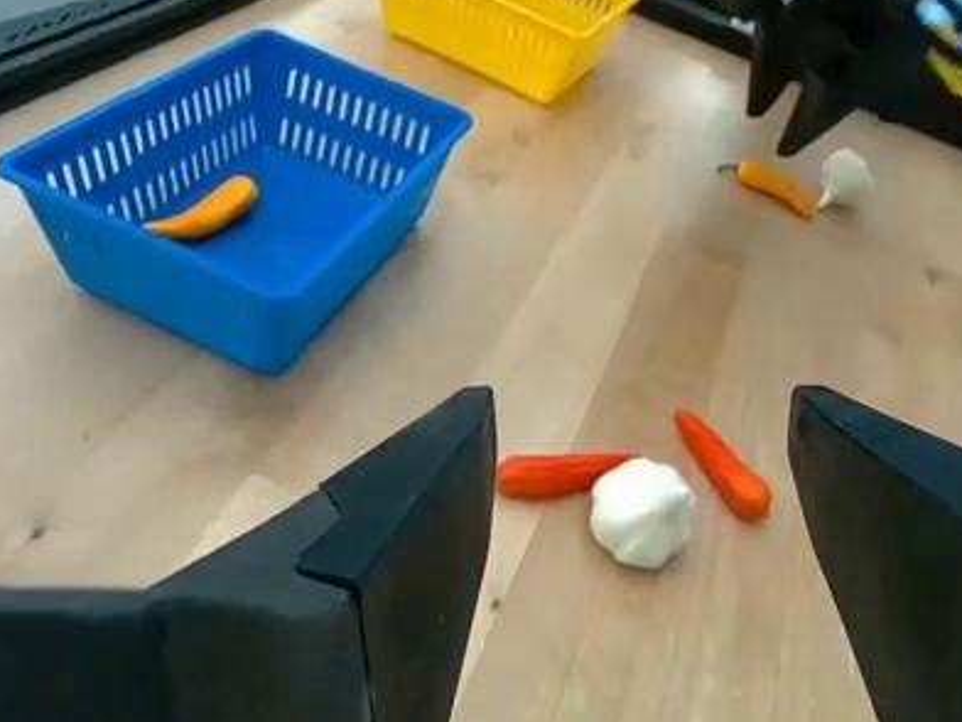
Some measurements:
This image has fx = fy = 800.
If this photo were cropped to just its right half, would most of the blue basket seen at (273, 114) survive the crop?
No
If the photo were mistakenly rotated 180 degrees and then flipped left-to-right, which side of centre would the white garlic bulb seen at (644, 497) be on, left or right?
Right
